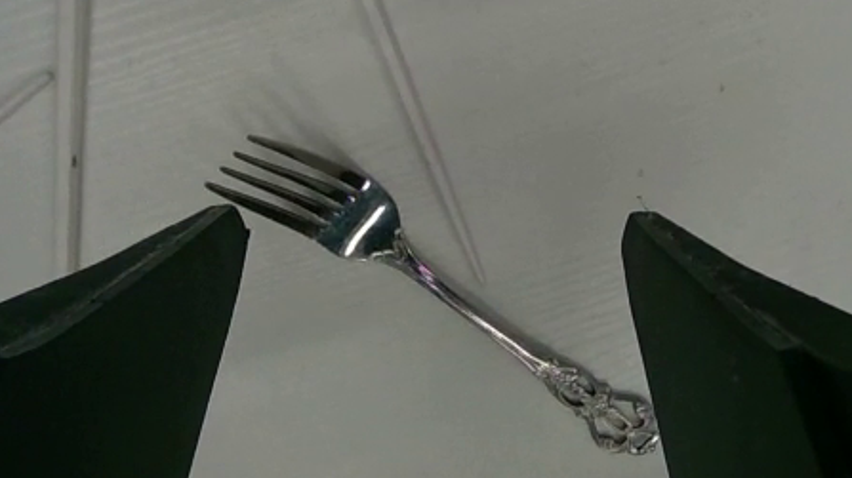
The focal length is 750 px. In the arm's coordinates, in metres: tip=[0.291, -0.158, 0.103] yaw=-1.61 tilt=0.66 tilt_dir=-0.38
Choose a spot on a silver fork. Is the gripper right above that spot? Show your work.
Silver fork: pixel (347, 214)
Spot straight below the gripper: (375, 123)
Gap right in the picture ≈ -0.010 m
Gap up in the picture ≈ -0.028 m
Picture right, in the arm's axes = (cos(yaw), sin(yaw)) = (cos(-1.61), sin(-1.61)) = (-0.039, -0.999)
Picture up, in the arm's axes = (-sin(yaw), cos(yaw)) = (0.999, -0.039)
Move = gap right * picture right + gap up * picture up = -0.010 * (-0.039, -0.999) + (-0.028) * (0.999, -0.039) = (-0.028, 0.011) m
Goal = tip + move = (0.291, -0.158) + (-0.028, 0.011) = (0.263, -0.147) m
Distance to move = sqrt((-0.028)^2 + 0.011^2) = 0.030 m
Lined up (within 0.02 m)? 0.030 >= 0.02, so no
